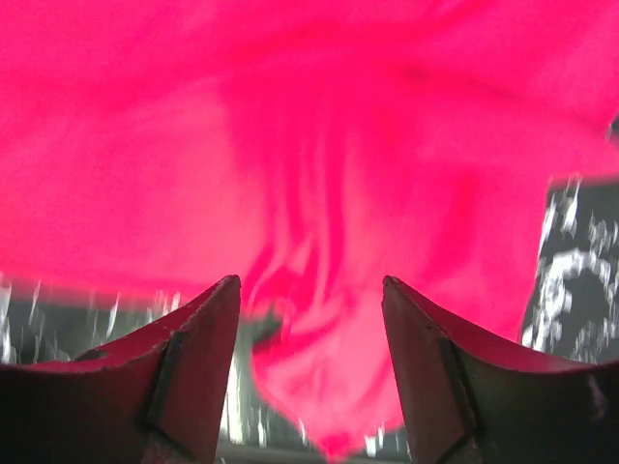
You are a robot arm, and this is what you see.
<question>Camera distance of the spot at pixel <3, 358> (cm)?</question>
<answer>approx. 36 cm</answer>
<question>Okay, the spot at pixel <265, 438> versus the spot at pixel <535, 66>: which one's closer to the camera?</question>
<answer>the spot at pixel <535, 66></answer>
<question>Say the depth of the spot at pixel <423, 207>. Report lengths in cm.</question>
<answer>approx. 26 cm</answer>
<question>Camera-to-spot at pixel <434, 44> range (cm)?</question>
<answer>approx. 22 cm</answer>
